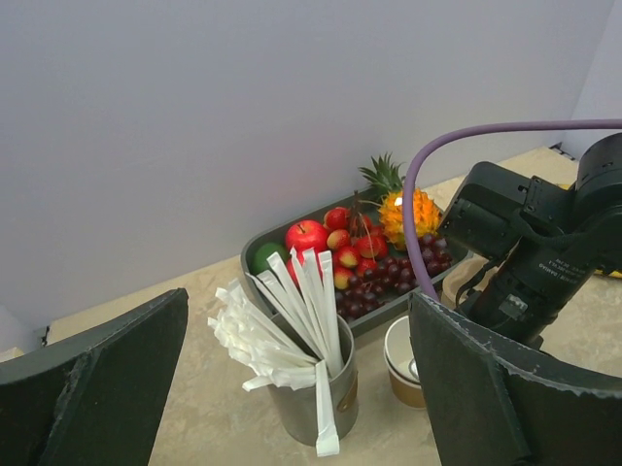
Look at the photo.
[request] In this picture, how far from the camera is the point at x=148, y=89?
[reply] About 51.2 centimetres from the camera.
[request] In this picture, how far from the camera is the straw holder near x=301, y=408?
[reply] About 40.2 centimetres from the camera.
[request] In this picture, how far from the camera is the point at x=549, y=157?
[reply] About 85.9 centimetres from the camera.
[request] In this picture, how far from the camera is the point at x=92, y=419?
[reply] About 8.4 centimetres from the camera.
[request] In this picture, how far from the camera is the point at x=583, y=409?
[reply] About 5.3 centimetres from the camera.
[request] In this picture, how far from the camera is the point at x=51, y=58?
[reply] About 45.3 centimetres from the camera.
